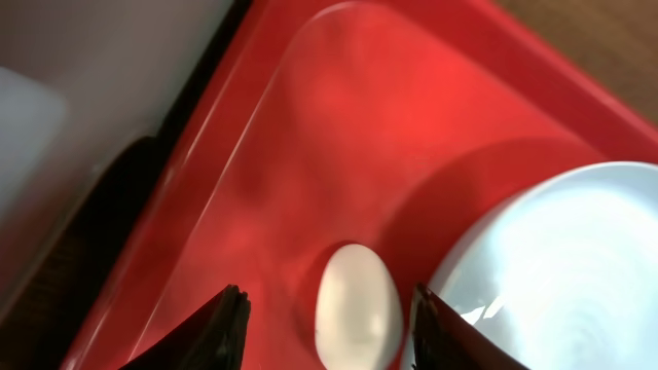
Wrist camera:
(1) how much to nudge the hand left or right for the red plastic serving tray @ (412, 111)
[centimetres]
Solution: From here, 3.5 cm to the right.
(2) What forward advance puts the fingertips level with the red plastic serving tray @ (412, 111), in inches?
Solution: About 2.6 in, forward only.
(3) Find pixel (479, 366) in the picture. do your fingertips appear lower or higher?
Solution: In the picture, the fingertips appear higher than pixel (479, 366).
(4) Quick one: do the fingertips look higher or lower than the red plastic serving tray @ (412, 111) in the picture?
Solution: The fingertips are lower in the picture.
